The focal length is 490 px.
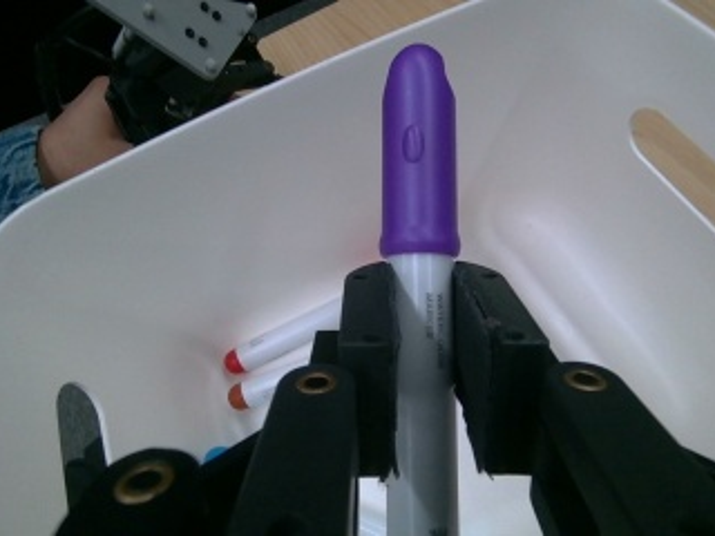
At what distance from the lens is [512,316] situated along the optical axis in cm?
7.8

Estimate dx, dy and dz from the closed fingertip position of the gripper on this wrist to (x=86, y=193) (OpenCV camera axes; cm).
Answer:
(-11.1, -3.3, 6.5)

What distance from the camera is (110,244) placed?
198mm

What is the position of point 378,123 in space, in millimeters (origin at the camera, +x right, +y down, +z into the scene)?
(9, -62, 210)

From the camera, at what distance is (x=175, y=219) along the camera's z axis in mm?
204

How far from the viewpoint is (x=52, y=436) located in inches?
6.54

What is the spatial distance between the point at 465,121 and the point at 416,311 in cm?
16.0

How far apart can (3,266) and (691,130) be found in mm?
249

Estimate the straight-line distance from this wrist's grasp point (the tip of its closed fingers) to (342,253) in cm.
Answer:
16.1

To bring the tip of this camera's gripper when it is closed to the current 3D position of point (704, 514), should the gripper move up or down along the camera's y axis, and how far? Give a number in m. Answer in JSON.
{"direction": "down", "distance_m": 0.018}

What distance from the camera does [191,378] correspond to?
0.263 m

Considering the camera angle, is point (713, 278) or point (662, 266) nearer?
point (713, 278)

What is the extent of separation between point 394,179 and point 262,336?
19.3cm

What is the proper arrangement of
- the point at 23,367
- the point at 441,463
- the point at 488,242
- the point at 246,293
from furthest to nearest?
the point at 488,242
the point at 246,293
the point at 23,367
the point at 441,463

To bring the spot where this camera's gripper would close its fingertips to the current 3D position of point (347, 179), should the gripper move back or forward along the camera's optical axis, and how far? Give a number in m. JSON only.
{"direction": "forward", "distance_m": 0.118}

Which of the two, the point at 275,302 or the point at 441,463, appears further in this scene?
the point at 275,302

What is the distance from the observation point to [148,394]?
22.8 cm

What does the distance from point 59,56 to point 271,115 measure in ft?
0.638

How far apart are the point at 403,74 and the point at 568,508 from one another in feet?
0.284

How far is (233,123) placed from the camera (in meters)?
0.182

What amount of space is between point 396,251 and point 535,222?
204mm

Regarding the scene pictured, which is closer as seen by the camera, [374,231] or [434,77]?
[434,77]

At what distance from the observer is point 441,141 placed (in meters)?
0.101

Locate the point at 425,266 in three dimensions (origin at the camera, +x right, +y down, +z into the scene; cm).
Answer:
(1.3, 0.0, 9.5)

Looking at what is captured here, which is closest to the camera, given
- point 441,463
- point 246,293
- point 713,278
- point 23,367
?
point 441,463

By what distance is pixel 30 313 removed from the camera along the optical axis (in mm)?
181

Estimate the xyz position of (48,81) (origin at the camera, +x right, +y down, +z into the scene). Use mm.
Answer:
(-193, -116, 310)
